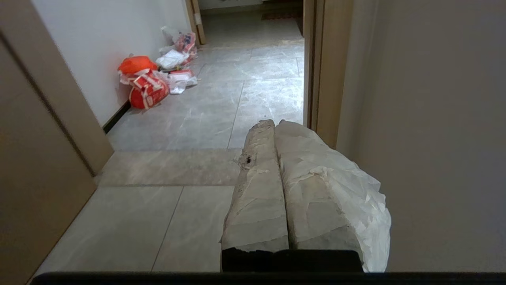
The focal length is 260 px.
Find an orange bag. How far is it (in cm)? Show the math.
Pixel: (134, 63)
Edge pixels: (118, 67), (152, 62)
Span in pixels = √((152 - 118)² + (67 - 62)²) = 34 px
Actual span ≈ 20.2 cm
Distance = focal length · actual span / span in pixels = 260 · 20.2 / 34 = 154.5 cm
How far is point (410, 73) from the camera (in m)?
0.494
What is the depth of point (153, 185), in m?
1.119
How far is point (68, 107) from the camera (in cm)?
105.4
